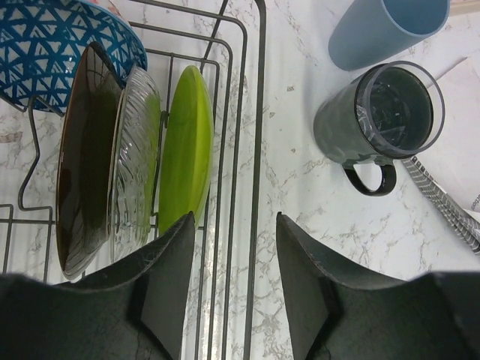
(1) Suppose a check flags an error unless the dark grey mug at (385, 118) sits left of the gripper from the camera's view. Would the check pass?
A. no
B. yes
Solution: A. no
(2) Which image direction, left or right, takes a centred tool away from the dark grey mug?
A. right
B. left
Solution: B. left
